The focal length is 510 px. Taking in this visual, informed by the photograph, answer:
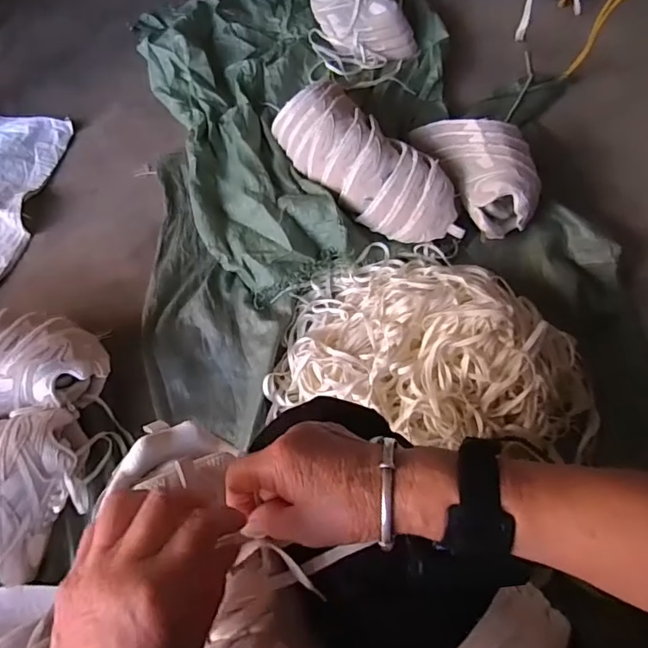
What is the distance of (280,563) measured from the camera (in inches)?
14.91

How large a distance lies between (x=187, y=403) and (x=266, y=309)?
209 millimetres

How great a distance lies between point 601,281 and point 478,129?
35.4 cm

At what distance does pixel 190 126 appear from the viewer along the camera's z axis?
1103 mm

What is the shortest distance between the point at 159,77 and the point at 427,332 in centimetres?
94.1

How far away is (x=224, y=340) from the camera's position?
2.957ft

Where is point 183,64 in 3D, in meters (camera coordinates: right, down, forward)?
(-0.349, -0.643, 1.161)

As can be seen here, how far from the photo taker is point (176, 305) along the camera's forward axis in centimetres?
93.5

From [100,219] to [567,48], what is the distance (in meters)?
1.321

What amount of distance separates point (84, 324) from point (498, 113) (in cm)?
97.5

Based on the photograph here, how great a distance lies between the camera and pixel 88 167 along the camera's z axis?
3.655ft

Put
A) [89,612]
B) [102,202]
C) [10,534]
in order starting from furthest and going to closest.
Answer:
[102,202]
[10,534]
[89,612]

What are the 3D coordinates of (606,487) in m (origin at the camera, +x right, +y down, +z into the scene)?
(0.151, 0.085, 0.295)

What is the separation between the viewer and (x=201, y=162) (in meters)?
1.016

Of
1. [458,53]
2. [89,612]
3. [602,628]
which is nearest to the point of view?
[89,612]

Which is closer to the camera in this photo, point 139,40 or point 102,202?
point 102,202

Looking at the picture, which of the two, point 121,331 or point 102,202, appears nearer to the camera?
point 121,331

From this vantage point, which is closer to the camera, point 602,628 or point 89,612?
point 89,612

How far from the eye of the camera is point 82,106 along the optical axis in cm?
119.0

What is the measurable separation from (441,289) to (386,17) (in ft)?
2.576

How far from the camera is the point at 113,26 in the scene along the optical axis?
1.270 meters

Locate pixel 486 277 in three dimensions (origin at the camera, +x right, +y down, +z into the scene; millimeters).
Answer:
(264, -82, 840)

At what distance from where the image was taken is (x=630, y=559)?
0.288 m
